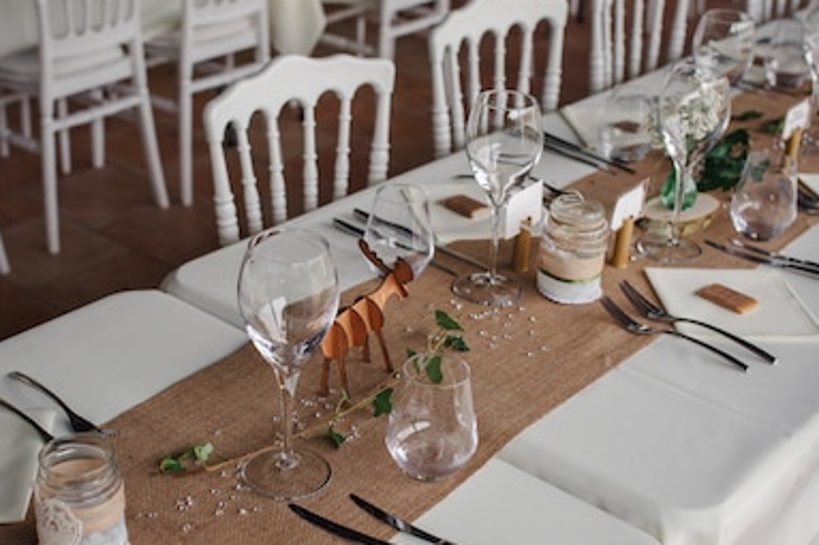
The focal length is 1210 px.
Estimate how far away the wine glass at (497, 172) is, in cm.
158.8
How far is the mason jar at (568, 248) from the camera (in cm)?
152.7
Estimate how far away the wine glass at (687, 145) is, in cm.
170.7
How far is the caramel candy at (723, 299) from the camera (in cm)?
156.1
